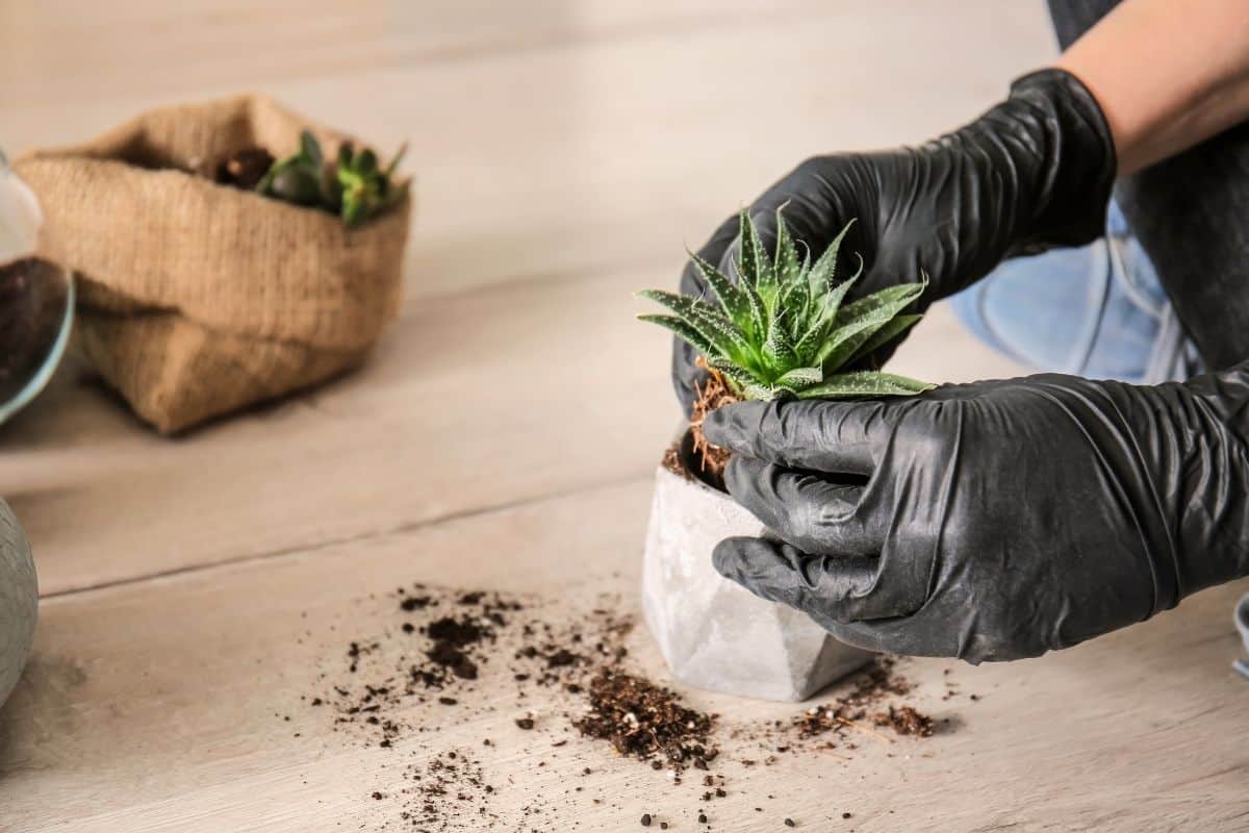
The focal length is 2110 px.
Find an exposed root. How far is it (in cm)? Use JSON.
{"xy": [699, 413], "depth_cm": 72.4}
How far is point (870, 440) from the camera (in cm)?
66.9
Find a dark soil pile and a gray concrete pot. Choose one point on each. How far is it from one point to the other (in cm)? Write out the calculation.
Dark soil pile: pixel (647, 722), depth ≈ 73.4 cm
Gray concrete pot: pixel (724, 608), depth ≈ 72.2 cm
Difference in the image plane ≈ 4.8 cm
Depth difference = 73.4 - 72.2 = 1.2 cm
Total distance = sqrt(difference in the image plane^2 + depth difference^2) = sqrt(4.8^2 + 1.2^2) = 4.9 cm
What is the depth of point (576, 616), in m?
0.786
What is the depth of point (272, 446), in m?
0.890
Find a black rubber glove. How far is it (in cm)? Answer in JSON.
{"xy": [945, 198], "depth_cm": 78.1}
